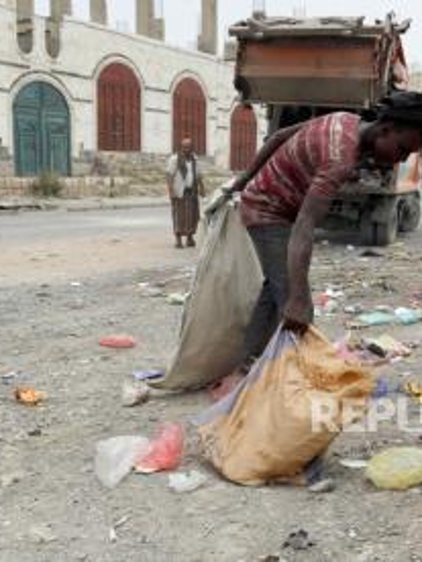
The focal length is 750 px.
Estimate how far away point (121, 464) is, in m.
2.932
